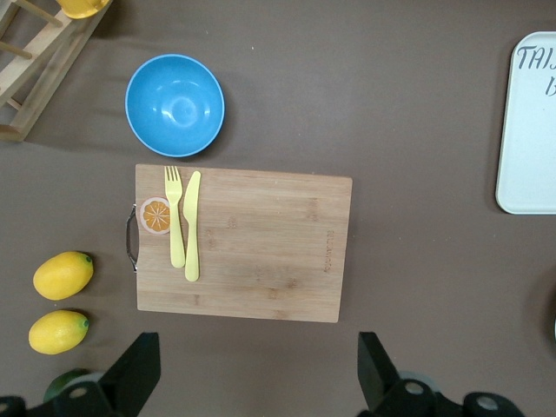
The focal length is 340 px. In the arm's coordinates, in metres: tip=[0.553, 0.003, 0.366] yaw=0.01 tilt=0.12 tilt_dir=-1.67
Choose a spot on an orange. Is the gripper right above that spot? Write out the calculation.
Orange: pixel (155, 208)
Going straight down, the gripper lands at: (276, 205)
Error right in the picture ≈ -0.186 m
Error up in the picture ≈ 0.000 m
Picture right, in the arm's axes = (cos(yaw), sin(yaw)) = (cos(0.01), sin(0.01)) = (1.000, 0.010)
Picture up, in the arm's axes = (-sin(yaw), cos(yaw)) = (-0.010, 1.000)
Move = error right · picture right + error up · picture up = -0.186 · (1.000, 0.010) + 0.000 · (-0.010, 1.000) = (-0.186, -0.002) m
Goal = tip + move = (0.553, 0.003) + (-0.186, -0.002) = (0.367, 0.001) m
Distance to move = √((-0.186)² + (-0.002)²) = 0.186 m
Lined up (within 0.02 m)? 0.186 ≥ 0.02, so no
